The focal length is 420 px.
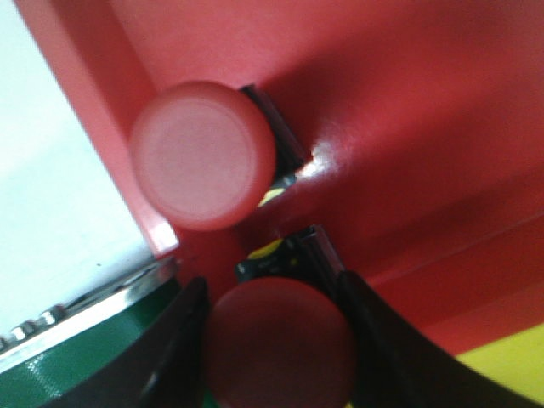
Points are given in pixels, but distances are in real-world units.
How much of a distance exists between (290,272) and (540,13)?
0.451ft

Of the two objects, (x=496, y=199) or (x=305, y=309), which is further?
(x=496, y=199)

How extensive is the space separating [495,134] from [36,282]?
0.221 metres

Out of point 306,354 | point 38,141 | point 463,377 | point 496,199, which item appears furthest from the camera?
point 38,141

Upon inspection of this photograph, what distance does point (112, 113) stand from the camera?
15.8 centimetres

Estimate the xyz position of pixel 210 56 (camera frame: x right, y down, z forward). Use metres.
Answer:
(-0.025, -0.059, 0.180)

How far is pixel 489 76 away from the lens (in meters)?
0.164

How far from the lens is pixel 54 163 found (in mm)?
202

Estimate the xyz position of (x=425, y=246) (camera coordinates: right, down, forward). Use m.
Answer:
(0.065, 0.022, 0.175)

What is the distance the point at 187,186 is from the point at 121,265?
11.3 centimetres

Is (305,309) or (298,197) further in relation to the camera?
(298,197)

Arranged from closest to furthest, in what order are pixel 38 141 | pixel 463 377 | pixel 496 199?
pixel 463 377 → pixel 496 199 → pixel 38 141

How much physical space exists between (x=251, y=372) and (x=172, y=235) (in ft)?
0.251

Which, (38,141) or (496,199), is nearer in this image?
(496,199)

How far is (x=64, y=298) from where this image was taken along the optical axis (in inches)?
8.30

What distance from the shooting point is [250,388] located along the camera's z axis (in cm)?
8.9

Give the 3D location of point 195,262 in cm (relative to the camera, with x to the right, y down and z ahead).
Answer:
(-2.8, 2.5, 15.5)

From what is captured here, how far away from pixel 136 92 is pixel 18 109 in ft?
0.237

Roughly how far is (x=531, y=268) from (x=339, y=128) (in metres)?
0.087

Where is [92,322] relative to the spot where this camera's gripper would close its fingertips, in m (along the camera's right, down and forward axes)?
(-0.057, 0.007, 0.012)

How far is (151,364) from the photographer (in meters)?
0.073

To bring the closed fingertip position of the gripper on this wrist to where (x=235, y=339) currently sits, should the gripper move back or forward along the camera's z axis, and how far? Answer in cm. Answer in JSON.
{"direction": "back", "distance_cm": 2.6}

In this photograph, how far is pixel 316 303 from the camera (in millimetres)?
94

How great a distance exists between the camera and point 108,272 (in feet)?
0.670

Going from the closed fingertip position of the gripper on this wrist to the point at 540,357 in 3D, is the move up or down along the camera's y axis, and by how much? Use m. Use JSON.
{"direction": "down", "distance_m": 0.036}

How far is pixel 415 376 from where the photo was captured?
67mm

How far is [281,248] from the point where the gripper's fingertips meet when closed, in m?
0.017
